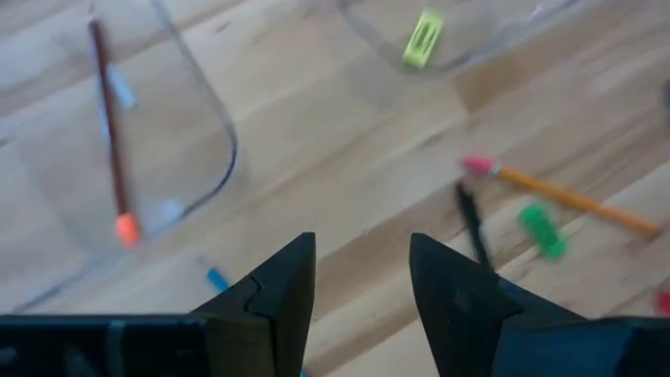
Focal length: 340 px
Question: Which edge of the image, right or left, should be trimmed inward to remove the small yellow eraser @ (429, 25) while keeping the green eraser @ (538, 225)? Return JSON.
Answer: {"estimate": "left"}

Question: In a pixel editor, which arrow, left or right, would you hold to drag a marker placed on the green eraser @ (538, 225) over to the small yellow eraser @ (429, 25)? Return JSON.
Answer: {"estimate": "left"}

